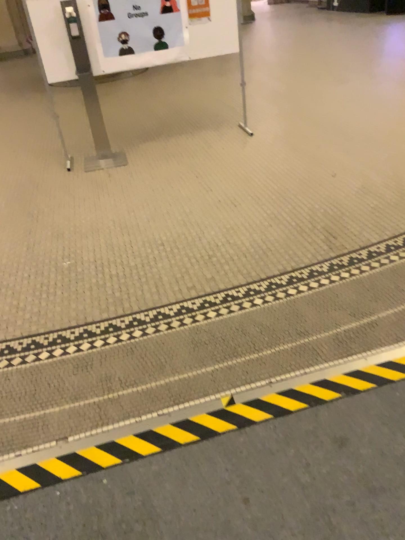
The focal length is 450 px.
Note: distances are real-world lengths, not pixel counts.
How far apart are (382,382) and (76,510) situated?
119 cm

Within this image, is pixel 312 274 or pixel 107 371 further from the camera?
pixel 312 274

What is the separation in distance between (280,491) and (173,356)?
758 millimetres

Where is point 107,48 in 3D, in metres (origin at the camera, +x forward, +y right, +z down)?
(3.94, -0.83, -1.90)

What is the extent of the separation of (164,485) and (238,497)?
25cm

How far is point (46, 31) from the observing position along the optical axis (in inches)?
147

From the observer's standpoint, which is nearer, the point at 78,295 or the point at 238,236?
the point at 78,295

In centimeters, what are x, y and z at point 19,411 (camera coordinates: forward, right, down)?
(184, -75, 61)

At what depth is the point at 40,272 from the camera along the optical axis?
2.75 metres

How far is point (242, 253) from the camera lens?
2.67 meters

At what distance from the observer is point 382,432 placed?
1.56 metres

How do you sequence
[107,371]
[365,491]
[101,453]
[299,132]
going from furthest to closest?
[299,132]
[107,371]
[101,453]
[365,491]

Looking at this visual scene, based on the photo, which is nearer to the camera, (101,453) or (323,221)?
(101,453)

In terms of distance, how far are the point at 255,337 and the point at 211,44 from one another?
10.4ft

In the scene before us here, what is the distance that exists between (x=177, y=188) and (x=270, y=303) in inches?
67.6

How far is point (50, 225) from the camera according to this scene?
130 inches

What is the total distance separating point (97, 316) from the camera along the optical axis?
2.32 metres

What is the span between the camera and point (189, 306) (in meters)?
2.30

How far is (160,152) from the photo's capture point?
14.8ft

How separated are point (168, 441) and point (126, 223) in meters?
1.87

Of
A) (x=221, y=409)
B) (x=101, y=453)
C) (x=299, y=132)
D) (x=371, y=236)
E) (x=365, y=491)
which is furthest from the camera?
(x=299, y=132)

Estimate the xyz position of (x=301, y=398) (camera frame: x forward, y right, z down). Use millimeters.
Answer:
(1723, 386, 519)

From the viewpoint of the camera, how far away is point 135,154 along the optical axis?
455 cm
